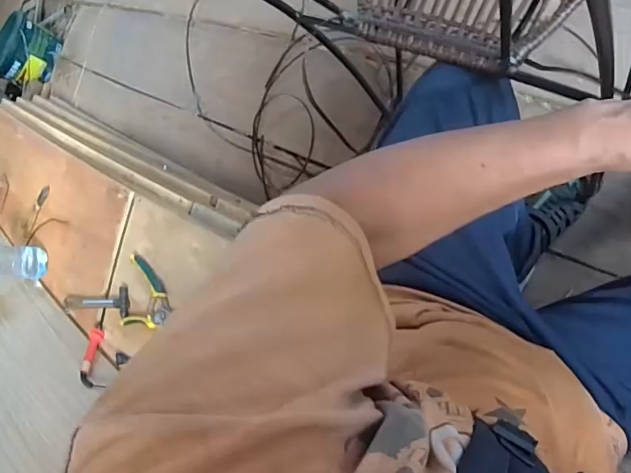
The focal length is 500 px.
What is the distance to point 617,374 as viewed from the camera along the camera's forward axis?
40.4cm

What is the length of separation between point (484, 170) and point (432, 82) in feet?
0.756

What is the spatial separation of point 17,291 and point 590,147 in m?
1.199

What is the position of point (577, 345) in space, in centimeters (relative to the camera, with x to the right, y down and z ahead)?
(25.0, 11.4, 42.8)

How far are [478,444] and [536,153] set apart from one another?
0.611ft

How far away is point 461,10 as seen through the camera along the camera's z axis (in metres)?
0.479

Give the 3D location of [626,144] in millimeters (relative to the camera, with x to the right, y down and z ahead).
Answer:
(210, -60, 284)

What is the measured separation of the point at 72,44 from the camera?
178.7cm

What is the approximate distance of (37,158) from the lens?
1155 millimetres

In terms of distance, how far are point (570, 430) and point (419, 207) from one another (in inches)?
7.78

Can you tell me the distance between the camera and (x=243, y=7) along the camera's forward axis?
4.076 ft

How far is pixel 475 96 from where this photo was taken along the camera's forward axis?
1.560 ft

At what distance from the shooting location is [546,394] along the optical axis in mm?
317

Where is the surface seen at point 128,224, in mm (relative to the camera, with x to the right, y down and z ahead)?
(-373, -16, 930)

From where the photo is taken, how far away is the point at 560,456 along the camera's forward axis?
0.927 feet

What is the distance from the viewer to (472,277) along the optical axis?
452 millimetres
